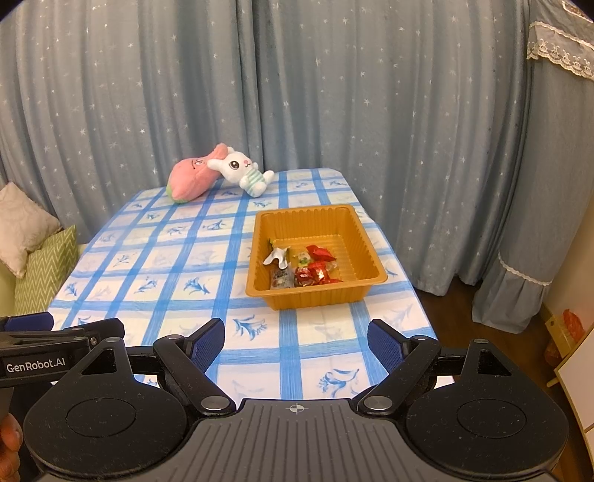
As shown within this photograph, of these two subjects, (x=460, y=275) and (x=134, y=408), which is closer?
(x=134, y=408)

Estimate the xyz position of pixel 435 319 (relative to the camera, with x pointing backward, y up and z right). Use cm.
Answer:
(-130.5, -32.8, 73.1)

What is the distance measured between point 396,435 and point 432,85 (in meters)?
1.212

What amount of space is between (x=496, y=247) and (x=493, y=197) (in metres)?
0.293

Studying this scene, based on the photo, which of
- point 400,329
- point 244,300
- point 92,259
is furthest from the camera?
point 92,259

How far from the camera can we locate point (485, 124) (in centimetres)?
85.7

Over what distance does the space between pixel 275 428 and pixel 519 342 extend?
1.662 meters

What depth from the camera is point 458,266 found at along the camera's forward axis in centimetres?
127.7

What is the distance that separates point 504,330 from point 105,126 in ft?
7.042

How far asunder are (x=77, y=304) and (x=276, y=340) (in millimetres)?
457

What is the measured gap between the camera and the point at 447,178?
1077mm

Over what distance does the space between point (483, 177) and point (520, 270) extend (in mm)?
471

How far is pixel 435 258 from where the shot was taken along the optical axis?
1308 mm

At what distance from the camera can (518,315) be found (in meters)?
1.071

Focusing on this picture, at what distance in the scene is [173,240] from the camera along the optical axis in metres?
0.652

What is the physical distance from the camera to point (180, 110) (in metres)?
0.872

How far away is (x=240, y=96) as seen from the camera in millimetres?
834

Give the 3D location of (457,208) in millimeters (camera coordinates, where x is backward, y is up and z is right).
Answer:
(-1117, 224, 746)

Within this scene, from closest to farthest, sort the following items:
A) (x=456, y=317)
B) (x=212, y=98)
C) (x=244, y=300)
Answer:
(x=244, y=300) → (x=212, y=98) → (x=456, y=317)

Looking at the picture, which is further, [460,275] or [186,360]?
[460,275]

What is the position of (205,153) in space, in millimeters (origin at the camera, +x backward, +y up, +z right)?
(-1038, 421, -370)

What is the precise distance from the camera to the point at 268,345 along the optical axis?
1.293ft

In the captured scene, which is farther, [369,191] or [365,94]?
[369,191]
